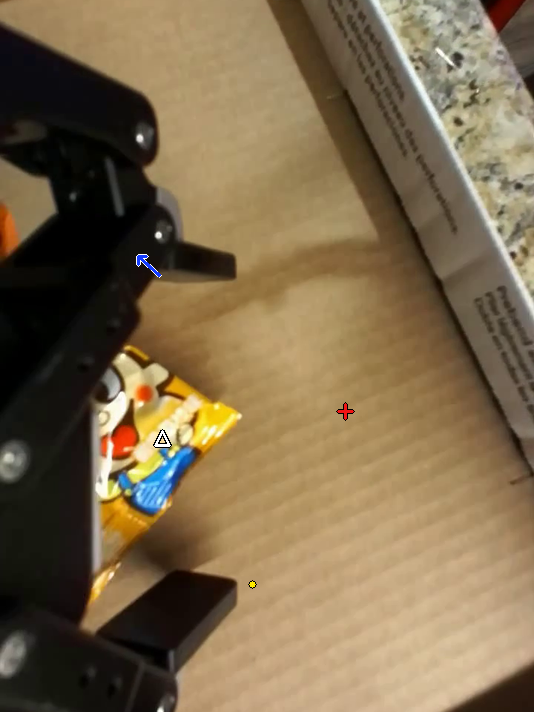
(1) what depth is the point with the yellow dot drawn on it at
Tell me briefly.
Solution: Approximately 6.9 inches.
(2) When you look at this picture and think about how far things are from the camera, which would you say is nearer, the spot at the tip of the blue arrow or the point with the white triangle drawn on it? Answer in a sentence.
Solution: It's the spot at the tip of the blue arrow.
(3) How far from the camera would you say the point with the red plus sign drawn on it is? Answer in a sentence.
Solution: Its depth is about 7.3 inches.
